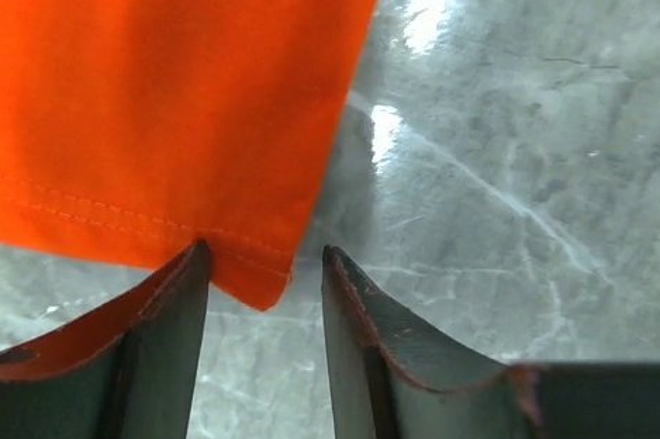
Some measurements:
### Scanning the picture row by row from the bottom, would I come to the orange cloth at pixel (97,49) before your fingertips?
no

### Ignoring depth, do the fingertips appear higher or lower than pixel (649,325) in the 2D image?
higher

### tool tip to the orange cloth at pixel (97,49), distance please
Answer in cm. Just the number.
6.7

